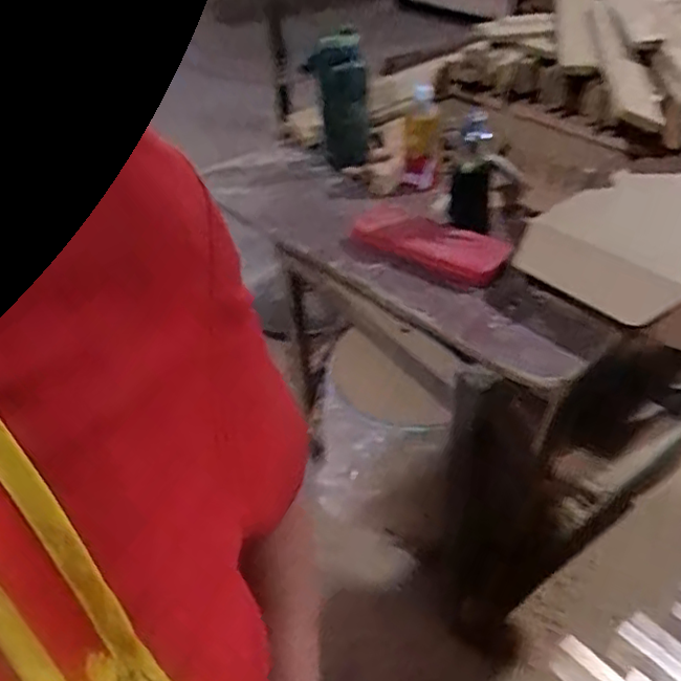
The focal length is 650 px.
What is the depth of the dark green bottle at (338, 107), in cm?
133.5
